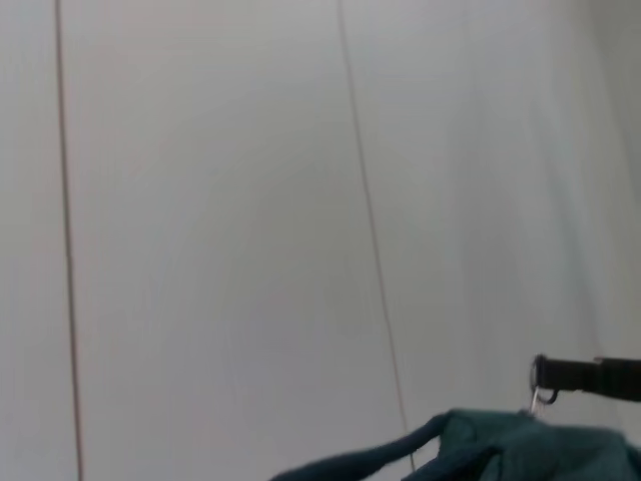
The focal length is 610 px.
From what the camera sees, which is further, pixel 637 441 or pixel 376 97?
pixel 637 441

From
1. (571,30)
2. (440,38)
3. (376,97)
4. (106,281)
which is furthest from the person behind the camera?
(571,30)

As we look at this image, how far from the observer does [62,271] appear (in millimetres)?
450

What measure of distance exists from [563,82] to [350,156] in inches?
32.32

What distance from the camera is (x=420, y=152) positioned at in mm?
843

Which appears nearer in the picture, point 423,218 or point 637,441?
point 423,218

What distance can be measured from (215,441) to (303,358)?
0.126 metres

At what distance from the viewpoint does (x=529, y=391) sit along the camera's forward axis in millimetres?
898

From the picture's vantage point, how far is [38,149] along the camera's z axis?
1.500ft

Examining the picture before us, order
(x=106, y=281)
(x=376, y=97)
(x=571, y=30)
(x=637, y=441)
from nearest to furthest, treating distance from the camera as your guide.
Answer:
(x=106, y=281) < (x=376, y=97) < (x=637, y=441) < (x=571, y=30)

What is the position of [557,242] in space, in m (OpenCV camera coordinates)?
(0.437, -0.002, 1.104)

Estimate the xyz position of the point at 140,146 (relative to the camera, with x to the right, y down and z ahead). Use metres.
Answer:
(-0.147, -0.082, 0.520)

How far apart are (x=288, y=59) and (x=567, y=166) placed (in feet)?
2.503

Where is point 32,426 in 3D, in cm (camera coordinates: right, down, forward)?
(-18.8, 12.3, 41.3)

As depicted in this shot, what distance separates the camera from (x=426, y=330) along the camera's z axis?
29.65 inches

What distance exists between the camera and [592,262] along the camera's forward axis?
1204mm

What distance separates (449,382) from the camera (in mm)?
760

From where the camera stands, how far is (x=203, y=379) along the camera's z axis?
0.511 metres

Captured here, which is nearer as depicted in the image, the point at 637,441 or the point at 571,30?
the point at 637,441

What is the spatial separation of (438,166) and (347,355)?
1.150 ft

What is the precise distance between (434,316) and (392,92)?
304mm

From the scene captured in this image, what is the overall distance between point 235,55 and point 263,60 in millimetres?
40

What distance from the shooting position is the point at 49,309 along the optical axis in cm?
43.8
